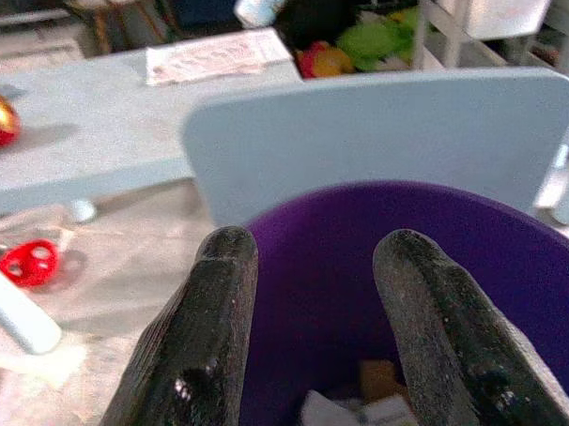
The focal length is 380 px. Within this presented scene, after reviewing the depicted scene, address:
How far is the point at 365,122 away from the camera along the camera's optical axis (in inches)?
13.81

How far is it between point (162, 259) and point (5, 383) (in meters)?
0.421

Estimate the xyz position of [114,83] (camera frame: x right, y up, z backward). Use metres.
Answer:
(-0.363, 0.277, -0.818)

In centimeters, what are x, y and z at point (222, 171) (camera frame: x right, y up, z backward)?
(-6.2, 4.1, -38.0)

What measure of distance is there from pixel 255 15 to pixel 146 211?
67.4 cm

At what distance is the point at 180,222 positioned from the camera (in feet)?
3.699

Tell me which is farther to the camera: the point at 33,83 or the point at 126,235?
the point at 126,235

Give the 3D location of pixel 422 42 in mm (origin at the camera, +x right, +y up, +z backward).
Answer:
(482, 597, -1327)

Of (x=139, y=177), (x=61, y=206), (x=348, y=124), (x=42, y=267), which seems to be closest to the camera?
(x=348, y=124)

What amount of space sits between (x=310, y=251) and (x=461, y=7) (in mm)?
1040

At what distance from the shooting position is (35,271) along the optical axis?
39.50 inches

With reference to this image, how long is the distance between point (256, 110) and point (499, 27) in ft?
3.233

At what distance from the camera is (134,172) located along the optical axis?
58.9cm

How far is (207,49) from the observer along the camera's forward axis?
2.924 feet

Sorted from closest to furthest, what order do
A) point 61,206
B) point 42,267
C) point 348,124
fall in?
point 348,124 < point 42,267 < point 61,206

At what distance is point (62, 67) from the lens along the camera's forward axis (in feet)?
3.020

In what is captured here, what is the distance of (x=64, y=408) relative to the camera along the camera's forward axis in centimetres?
78.8

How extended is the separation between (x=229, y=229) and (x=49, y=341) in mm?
984

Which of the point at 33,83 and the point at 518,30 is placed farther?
the point at 518,30

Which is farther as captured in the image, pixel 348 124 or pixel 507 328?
pixel 348 124

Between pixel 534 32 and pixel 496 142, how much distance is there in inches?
37.98

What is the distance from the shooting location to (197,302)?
0.218 feet

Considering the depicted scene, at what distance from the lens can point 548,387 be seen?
0.184ft
